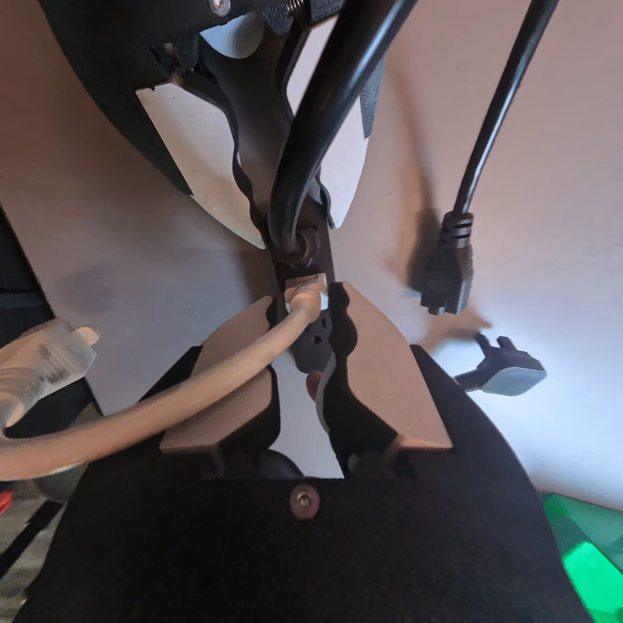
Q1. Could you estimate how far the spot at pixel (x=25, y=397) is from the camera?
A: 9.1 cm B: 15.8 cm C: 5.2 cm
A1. A

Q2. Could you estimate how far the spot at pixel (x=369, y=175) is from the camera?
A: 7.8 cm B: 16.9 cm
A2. B

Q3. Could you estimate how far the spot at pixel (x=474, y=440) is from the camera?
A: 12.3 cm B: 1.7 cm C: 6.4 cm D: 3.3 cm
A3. C

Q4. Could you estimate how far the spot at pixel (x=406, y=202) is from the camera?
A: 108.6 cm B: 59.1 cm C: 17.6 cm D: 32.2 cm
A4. C

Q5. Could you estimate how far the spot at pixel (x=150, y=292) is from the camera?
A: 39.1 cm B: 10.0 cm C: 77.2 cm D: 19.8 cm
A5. D

